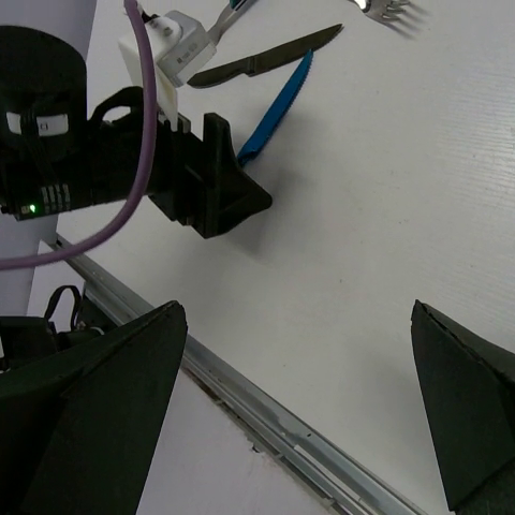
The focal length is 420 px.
- fingertip approach distance the black knife at 254,64 (centimetres): 34.7
- the black knife at 254,64 side relative to gripper (left/right): left
